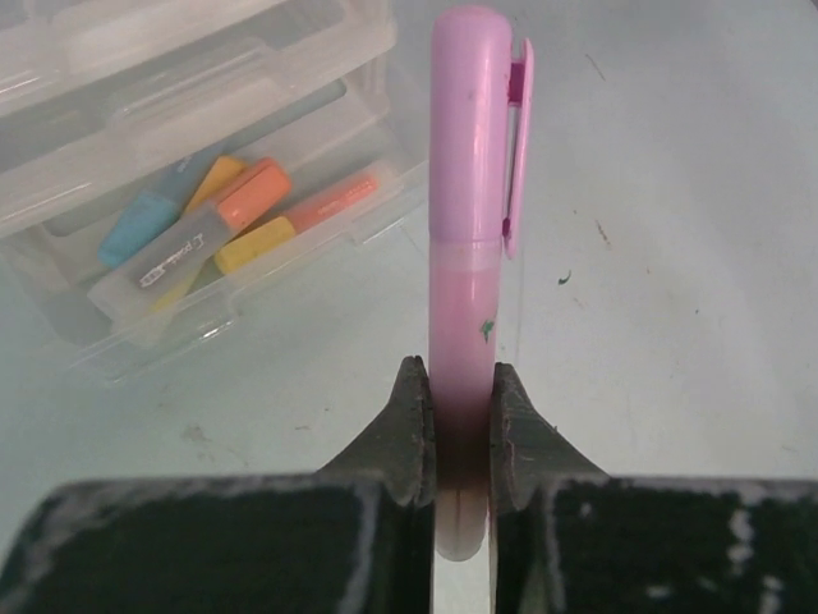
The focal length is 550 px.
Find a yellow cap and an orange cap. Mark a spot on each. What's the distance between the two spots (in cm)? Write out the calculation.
Yellow cap: at (258, 242), depth ≈ 30.8 cm
Orange cap: at (258, 188), depth ≈ 30.3 cm
Offset in the image plane ≈ 2.9 cm
Depth offset = 30.8 - 30.3 = 0.5 cm
Distance = √(offset in the image plane² + depth offset²) = √(2.9² + 0.5²) = 2.9 cm
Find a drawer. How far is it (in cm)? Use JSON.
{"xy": [47, 156], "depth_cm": 24.2}
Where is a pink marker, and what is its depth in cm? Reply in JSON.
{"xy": [481, 82], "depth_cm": 9.1}
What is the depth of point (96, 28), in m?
0.196
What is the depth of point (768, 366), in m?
0.382
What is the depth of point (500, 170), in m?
0.099
